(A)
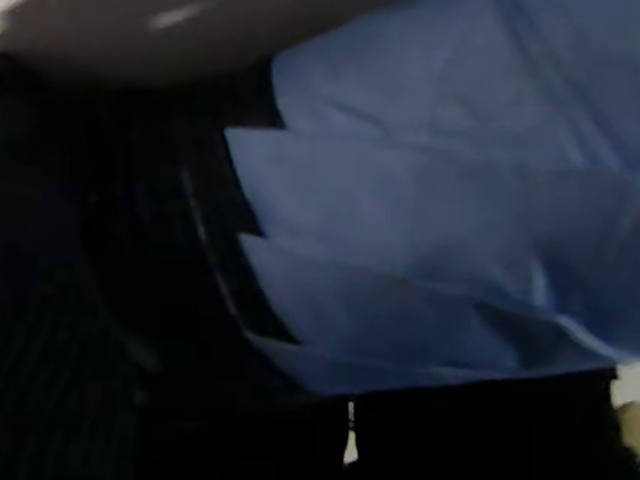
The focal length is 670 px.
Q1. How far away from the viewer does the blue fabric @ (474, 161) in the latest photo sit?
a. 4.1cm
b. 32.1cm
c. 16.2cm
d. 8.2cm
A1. d

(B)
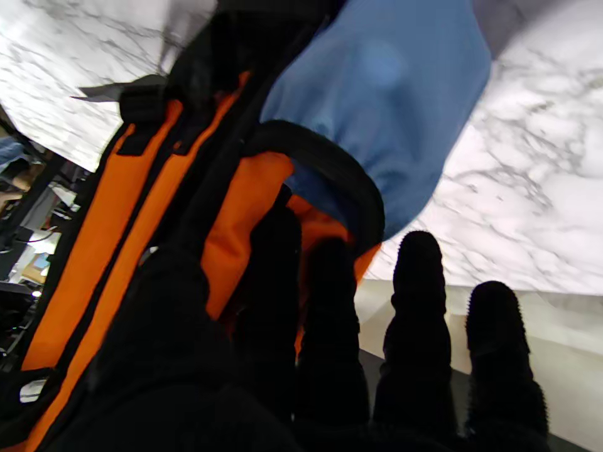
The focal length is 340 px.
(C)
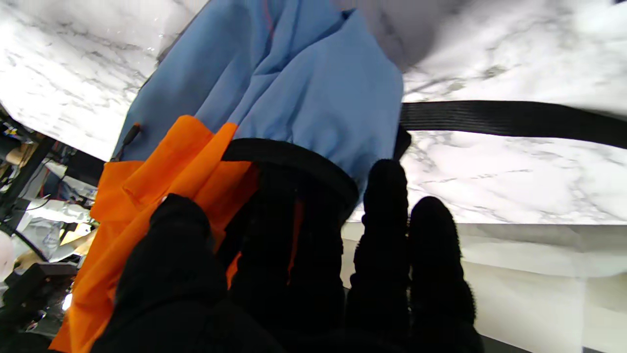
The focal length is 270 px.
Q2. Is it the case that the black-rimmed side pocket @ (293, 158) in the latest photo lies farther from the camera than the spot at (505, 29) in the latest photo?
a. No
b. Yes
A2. a

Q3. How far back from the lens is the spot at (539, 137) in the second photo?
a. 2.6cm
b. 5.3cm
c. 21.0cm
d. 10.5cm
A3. c

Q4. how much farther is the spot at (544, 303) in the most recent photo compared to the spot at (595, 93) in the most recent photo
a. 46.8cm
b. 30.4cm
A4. b

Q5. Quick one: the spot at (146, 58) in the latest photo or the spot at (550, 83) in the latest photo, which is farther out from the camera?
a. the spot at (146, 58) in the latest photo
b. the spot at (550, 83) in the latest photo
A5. a

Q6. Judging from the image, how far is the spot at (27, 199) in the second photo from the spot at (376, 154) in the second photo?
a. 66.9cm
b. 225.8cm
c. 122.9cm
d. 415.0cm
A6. c

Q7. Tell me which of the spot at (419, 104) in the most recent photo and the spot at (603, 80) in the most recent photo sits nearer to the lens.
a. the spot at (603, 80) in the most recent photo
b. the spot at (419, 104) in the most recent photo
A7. a

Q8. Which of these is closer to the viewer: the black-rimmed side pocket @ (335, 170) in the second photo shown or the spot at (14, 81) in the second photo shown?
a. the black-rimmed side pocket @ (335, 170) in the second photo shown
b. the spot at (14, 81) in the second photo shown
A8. a

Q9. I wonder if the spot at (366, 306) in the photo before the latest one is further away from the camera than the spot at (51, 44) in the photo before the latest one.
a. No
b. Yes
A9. b

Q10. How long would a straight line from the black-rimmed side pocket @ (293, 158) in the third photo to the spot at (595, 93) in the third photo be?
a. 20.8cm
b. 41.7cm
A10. a

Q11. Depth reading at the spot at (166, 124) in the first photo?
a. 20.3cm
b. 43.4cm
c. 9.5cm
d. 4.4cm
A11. c

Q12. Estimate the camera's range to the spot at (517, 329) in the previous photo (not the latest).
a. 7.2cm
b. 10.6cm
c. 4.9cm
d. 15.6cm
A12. b

